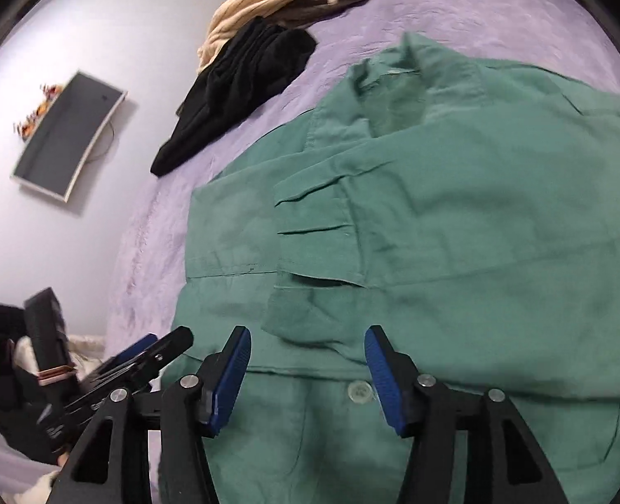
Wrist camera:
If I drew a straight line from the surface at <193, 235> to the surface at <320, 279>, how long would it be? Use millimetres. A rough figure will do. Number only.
192

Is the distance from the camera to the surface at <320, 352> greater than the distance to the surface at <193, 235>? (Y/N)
N.

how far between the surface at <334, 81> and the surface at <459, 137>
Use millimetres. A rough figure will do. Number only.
170

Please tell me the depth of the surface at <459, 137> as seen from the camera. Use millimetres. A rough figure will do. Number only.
120

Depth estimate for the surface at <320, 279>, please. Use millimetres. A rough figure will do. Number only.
159

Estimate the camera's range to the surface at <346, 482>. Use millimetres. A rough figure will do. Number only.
95

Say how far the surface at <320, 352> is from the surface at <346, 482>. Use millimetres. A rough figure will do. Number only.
83

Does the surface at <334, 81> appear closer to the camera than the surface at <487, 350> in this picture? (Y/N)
N.

